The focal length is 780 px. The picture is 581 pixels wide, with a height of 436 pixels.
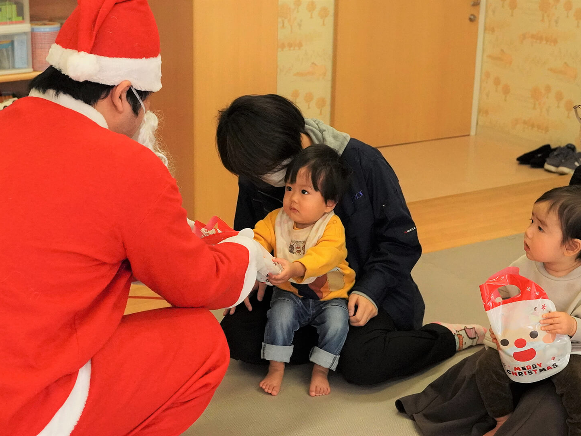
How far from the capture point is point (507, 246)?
132 inches

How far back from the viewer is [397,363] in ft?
7.19

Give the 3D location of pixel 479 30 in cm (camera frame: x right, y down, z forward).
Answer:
(125, -125, 524)

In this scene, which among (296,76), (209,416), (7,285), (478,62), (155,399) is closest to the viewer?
(7,285)

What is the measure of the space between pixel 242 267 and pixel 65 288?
0.44 m

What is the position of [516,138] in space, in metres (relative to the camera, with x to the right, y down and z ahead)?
(1.47, -0.52, 5.15)

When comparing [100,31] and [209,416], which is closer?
[100,31]

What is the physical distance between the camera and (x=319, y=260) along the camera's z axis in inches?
80.0

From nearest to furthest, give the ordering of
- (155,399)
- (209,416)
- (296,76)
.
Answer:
1. (155,399)
2. (209,416)
3. (296,76)

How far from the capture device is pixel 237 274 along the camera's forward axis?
167 centimetres

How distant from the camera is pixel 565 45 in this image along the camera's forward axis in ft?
15.5

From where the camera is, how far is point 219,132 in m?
2.00

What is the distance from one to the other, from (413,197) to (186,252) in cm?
266

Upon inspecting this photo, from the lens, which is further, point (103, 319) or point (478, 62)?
point (478, 62)

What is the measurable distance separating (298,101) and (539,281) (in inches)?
111

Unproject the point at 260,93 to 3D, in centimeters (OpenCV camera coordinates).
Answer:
(-12, -50, 315)

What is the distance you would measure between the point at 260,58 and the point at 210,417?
157cm

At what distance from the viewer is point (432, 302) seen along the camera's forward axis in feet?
9.14

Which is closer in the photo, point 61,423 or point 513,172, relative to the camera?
point 61,423

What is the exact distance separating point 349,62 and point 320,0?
0.43m

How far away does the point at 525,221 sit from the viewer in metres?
3.67

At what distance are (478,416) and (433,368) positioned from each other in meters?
0.41

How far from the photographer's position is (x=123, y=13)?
1479mm
